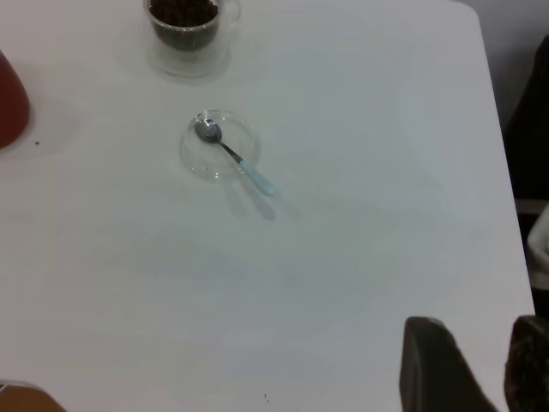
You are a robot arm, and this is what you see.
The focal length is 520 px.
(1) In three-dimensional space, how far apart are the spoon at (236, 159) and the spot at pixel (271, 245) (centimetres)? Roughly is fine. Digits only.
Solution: 11
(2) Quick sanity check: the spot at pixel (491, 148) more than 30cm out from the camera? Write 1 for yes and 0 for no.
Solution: 1
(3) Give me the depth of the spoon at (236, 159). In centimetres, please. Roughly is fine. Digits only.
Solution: 56
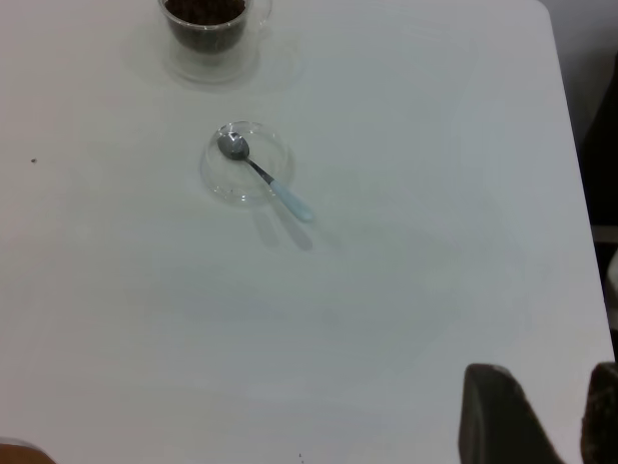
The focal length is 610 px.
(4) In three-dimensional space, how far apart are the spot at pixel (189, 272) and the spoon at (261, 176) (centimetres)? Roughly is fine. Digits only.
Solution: 12
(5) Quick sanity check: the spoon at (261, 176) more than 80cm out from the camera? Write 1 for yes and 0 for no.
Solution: 0
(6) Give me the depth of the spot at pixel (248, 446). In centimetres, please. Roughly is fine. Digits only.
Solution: 44
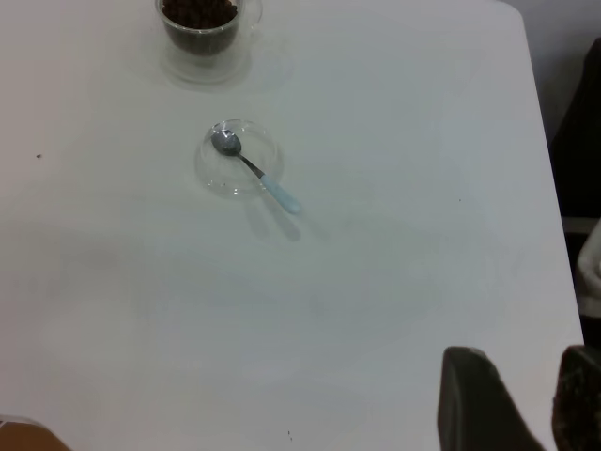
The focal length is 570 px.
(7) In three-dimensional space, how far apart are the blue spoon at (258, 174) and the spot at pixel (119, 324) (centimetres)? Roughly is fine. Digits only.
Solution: 19
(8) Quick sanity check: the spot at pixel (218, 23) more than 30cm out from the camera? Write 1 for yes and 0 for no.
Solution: 1
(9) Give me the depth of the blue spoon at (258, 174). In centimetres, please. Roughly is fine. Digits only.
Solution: 56
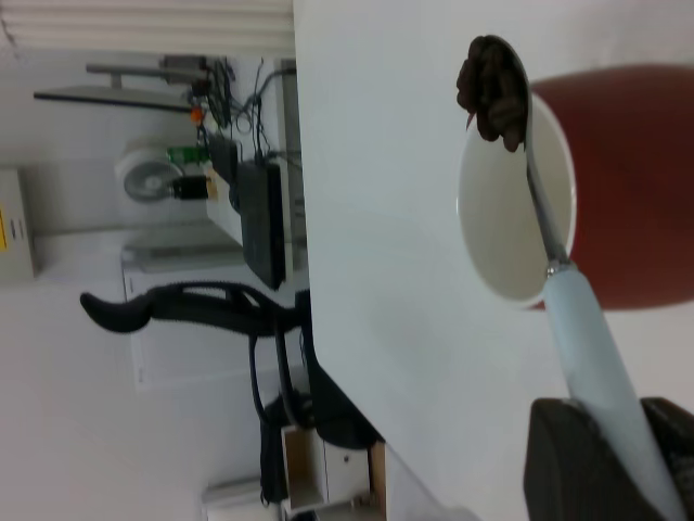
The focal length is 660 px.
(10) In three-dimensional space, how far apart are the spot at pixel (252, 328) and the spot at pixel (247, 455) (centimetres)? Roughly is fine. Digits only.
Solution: 130
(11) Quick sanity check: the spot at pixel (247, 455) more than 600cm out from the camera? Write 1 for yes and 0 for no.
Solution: 0
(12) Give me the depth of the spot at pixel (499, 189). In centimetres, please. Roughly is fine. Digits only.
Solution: 26
